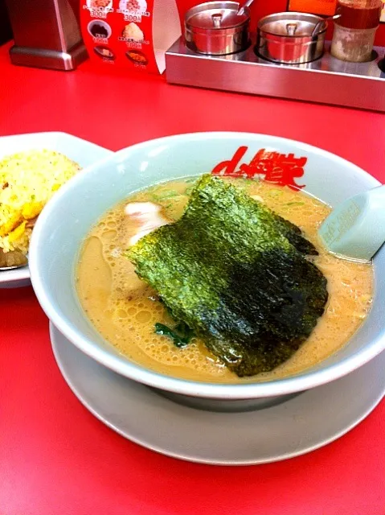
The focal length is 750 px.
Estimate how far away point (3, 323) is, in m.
0.566
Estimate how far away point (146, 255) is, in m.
0.522
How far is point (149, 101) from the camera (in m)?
0.898
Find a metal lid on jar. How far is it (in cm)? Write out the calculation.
Location: (291, 24)
Edge pixels: (258, 24), (326, 24)
Apparent span = 326 - 258 = 68 px
Actual span ~ 8.3 cm
Distance = focal length * actual span / apparent span = 750 * 8.3 / 68 = 91.5 cm
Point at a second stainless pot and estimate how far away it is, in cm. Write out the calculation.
Location: (290, 38)
Edge pixels: (257, 39), (324, 37)
Apparent span = sqrt((324 - 257)**2 + (39 - 37)**2) = 67 px
Actual span ~ 7.8 cm
Distance = focal length * actual span / apparent span = 750 * 7.8 / 67 = 87.3 cm
